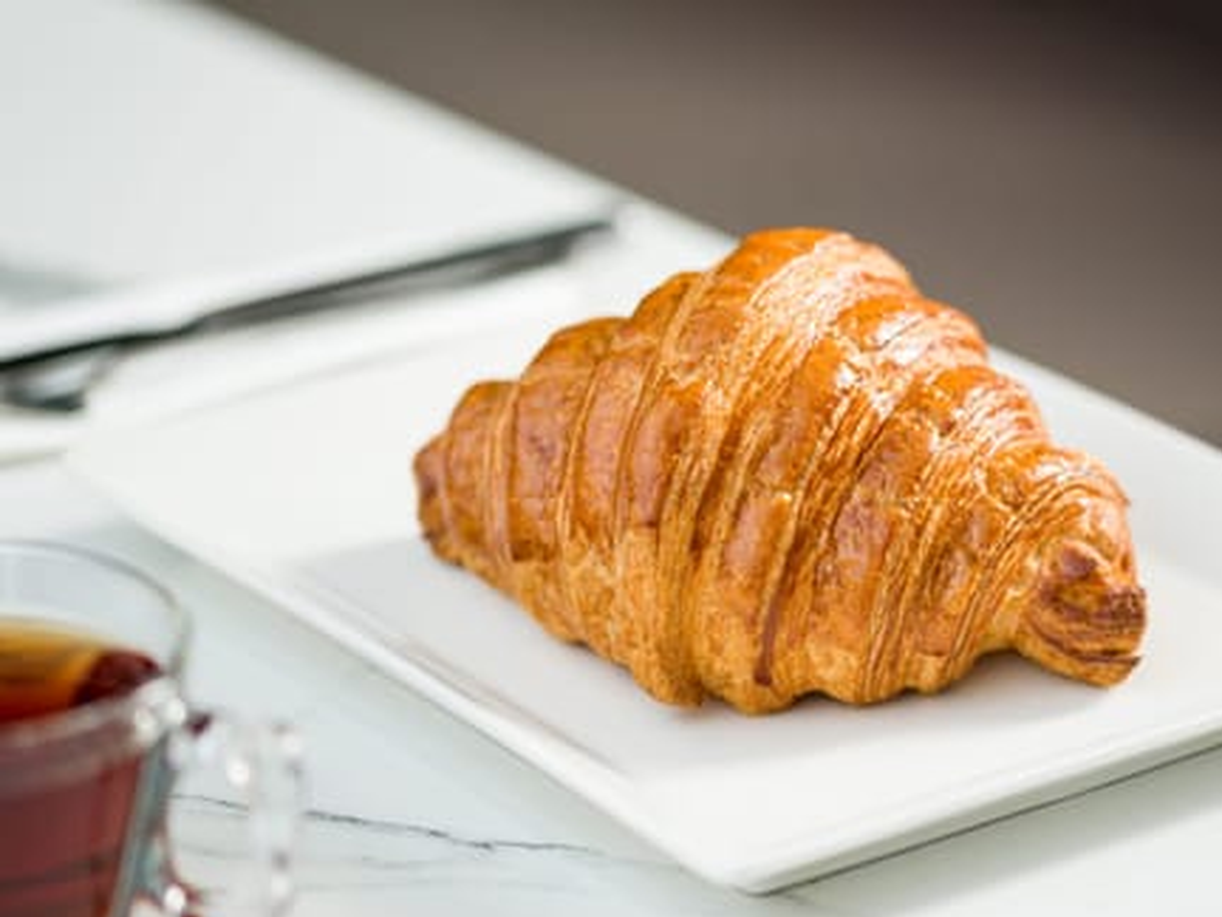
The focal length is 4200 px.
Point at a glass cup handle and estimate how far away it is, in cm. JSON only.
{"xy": [267, 827], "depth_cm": 70.3}
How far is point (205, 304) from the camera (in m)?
1.05
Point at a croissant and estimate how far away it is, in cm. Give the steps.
Location: (787, 491)
Opposite edges: (420, 451), (1127, 541)
Apparent size = sqrt((1127 - 420)**2 + (541 - 451)**2) = 713 px
Physical size ~ 14.0 cm
Depth = focal length * physical size / apparent size = 4200 * 14.0 / 713 = 82.5 cm
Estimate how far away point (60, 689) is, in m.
0.72
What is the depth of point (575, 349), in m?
0.86
